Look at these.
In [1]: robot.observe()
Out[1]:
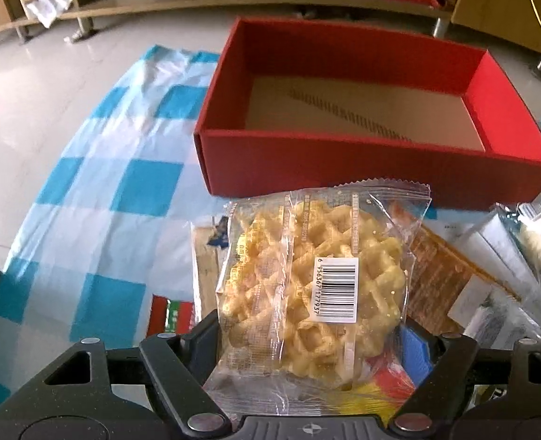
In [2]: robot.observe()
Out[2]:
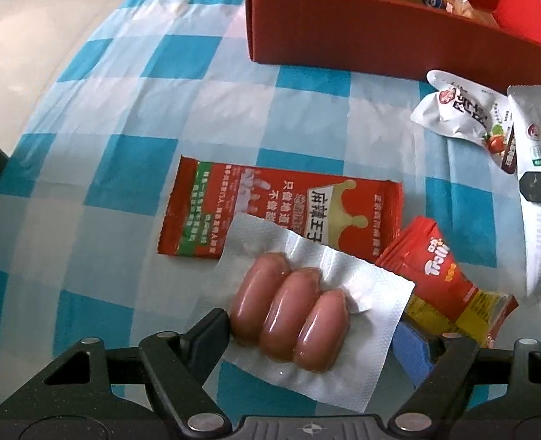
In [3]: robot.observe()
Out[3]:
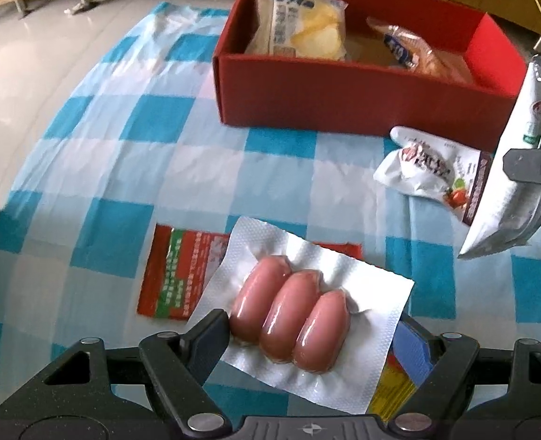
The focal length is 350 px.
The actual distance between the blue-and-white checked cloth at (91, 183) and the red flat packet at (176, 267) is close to 11 cm.
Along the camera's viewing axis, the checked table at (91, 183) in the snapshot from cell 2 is 22 cm out.
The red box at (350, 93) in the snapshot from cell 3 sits 24 cm from the camera.
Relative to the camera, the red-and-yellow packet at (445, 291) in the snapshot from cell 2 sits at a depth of 16 cm.
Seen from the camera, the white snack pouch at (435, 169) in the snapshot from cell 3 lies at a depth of 25 cm.
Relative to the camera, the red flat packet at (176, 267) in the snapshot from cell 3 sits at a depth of 22 cm.
